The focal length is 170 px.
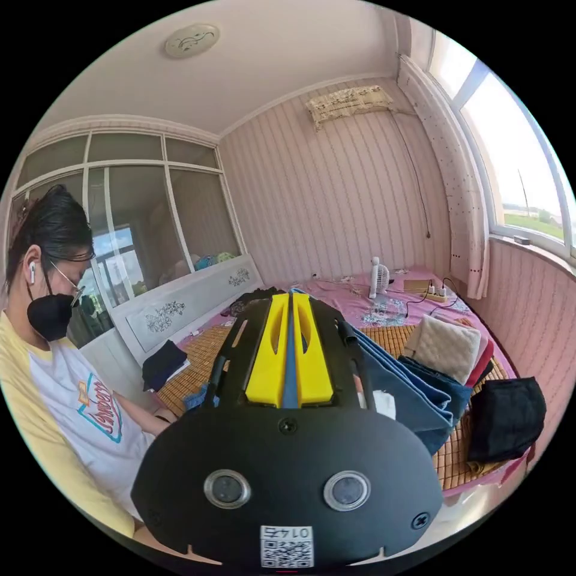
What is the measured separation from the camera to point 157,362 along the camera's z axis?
0.908 meters

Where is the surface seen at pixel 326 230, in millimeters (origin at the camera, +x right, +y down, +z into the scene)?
(477, -783, 1967)

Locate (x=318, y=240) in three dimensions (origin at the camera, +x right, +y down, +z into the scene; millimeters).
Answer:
(384, -676, 2061)

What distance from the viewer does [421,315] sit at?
2.907 ft

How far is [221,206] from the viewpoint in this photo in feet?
7.333

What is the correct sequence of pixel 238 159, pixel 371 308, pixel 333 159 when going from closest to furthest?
pixel 371 308 < pixel 333 159 < pixel 238 159

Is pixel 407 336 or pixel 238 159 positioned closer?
pixel 407 336

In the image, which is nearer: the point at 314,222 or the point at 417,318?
the point at 417,318

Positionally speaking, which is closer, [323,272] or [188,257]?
[188,257]

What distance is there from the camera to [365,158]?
1.419 meters

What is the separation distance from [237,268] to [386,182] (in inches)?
85.51

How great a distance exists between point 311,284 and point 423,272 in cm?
133.2

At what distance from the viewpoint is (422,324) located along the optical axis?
484 millimetres

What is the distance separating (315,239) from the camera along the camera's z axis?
2069mm

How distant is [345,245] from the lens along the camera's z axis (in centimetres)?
194.2

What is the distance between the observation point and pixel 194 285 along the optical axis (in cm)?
169.9

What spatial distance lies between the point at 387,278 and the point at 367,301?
0.847 ft

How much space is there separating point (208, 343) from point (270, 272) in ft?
4.891

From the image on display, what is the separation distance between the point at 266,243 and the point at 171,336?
172.0 centimetres

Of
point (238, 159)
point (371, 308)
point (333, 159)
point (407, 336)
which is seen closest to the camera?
point (407, 336)

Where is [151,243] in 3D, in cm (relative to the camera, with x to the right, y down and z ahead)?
(-149.4, -54.5, 142.6)

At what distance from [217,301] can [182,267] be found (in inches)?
23.02

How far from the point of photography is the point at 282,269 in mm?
2433
